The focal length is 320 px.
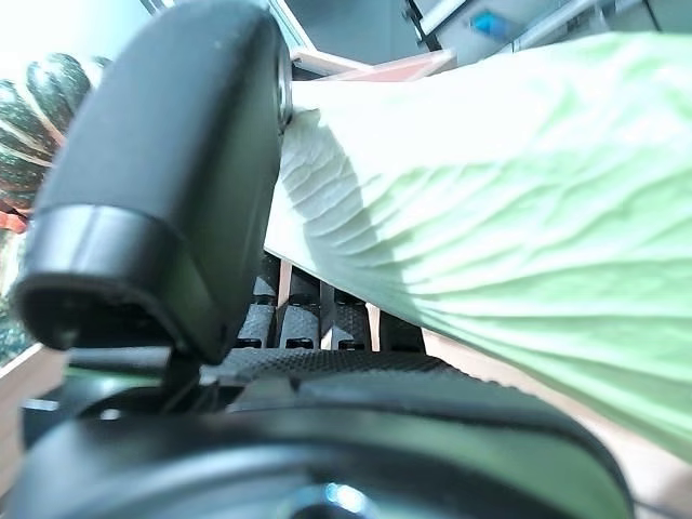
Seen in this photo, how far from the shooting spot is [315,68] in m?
0.818

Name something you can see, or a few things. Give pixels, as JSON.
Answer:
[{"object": "cabbage", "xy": [520, 195]}]

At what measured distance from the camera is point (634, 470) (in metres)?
0.289
